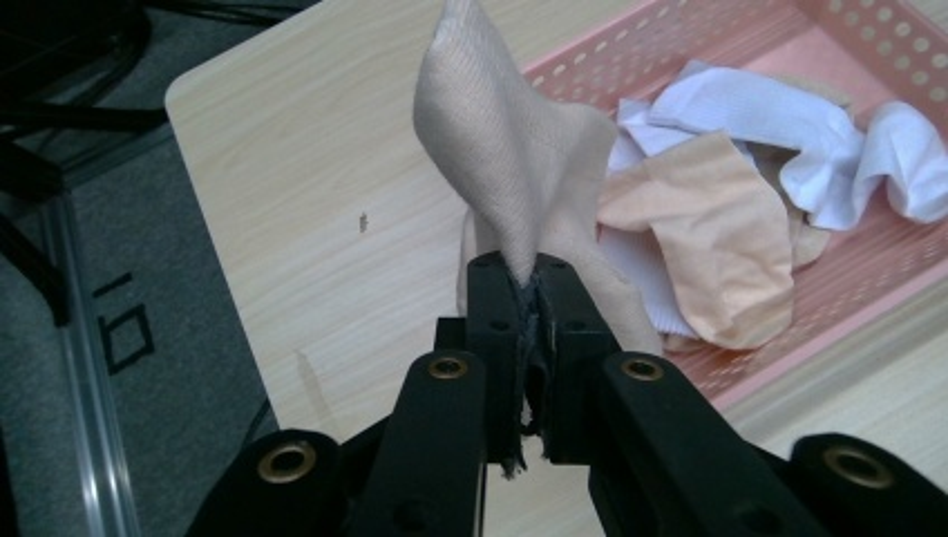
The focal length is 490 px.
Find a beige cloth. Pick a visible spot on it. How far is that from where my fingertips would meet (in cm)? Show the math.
Where the fingertips would meet: pixel (515, 301), depth ≈ 11.4 cm
Beige cloth: pixel (696, 195), depth ≈ 28.5 cm
Forward = object depth - fingertip depth = 28.5 - 11.4 = 17.1 cm
Right of the fingertips ≈ 12.1 cm
Down from the fingertips ≈ -5.0 cm
Total distance = √(forward² + right² + down²) = √(17.1² + 12.1² + (-5.0)²) = 21.5 cm
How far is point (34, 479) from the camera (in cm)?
99.4
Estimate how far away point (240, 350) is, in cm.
102.0
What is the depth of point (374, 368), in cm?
32.9
